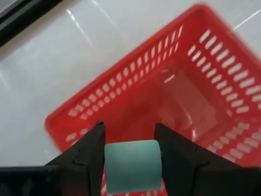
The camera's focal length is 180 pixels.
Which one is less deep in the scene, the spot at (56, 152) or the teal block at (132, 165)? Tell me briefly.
The teal block at (132, 165), by the look of it.

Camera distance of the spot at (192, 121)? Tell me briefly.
About 18.5 cm.

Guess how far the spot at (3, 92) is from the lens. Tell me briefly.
19.8 cm or so.

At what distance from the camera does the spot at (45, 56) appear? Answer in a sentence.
I'd estimate 20.1 cm.

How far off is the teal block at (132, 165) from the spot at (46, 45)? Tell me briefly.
Straight line: 18.0 cm.

